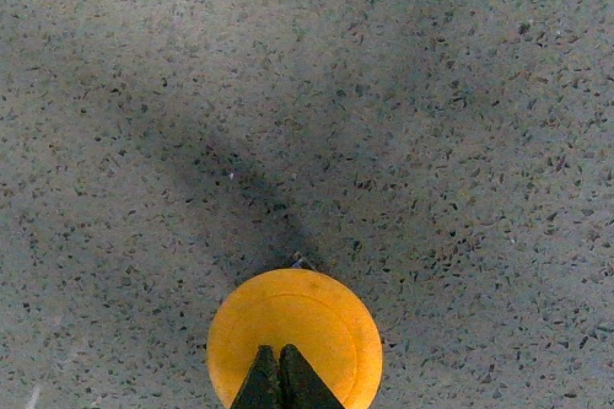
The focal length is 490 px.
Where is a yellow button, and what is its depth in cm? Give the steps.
Pixel: (311, 312)
Edge pixels: (209, 333), (382, 348)
Apparent size = √((382 − 209)² + (348 − 333)²) = 174 px
Actual size ≈ 3.8 cm
Distance from the camera = focal length × actual size / apparent size = 490 × 3.8 / 174 = 10.7 cm
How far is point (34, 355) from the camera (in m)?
0.172
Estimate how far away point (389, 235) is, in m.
0.154
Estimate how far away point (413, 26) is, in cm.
15.4
